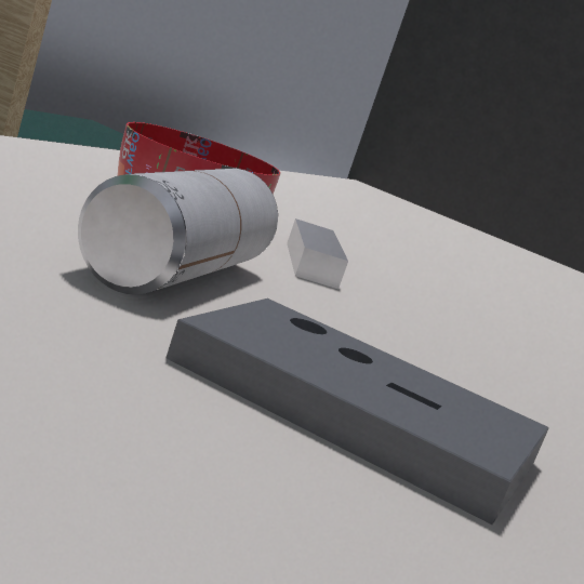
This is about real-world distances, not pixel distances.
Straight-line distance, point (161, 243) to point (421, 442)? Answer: 6 in.
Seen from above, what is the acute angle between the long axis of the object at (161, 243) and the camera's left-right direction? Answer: 71 deg.
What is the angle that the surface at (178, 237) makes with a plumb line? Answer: 13 deg.
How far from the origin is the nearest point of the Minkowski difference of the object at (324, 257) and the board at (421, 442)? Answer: 5 in.
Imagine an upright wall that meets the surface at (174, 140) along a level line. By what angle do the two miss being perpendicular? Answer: 89 deg.
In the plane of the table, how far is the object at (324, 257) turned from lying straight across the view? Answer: 86 deg.
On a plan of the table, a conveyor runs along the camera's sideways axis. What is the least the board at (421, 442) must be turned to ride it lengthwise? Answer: 26 deg.
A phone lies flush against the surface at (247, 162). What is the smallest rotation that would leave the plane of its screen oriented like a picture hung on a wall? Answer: 1 deg.
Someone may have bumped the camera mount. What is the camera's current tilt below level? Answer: 14 deg.
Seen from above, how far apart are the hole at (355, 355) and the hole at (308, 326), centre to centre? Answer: 1 in.
